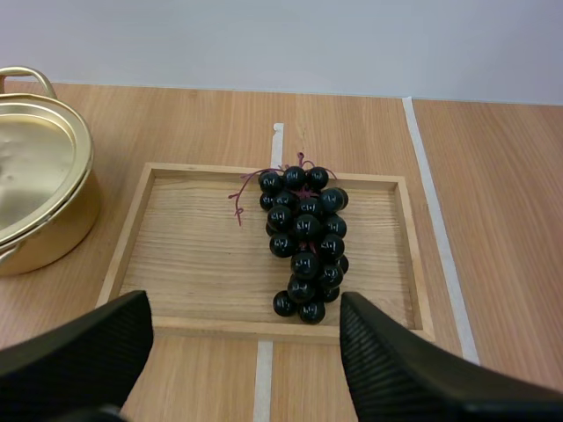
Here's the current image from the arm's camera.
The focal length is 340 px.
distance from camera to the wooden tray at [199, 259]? Along the camera's viewing axis, the wooden tray at [199, 259] is 302 millimetres out.
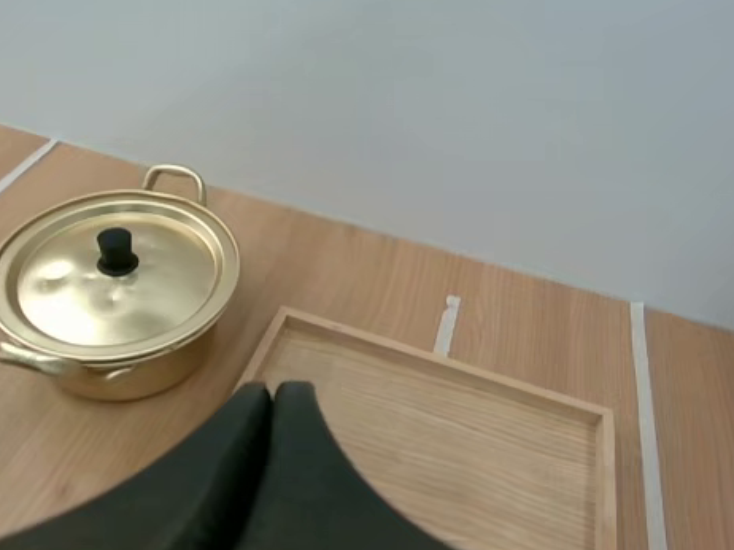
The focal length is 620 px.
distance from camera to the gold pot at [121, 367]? Along the camera's viewing axis, the gold pot at [121, 367] is 382 millimetres out.
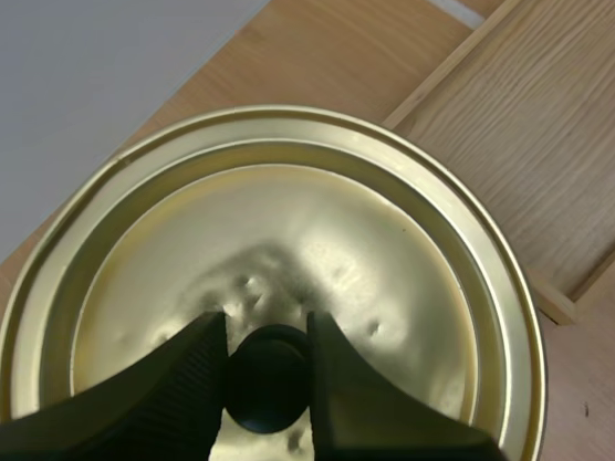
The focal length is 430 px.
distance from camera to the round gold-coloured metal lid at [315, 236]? Along the camera's viewing axis, the round gold-coloured metal lid at [315, 236] is 147 millimetres out.
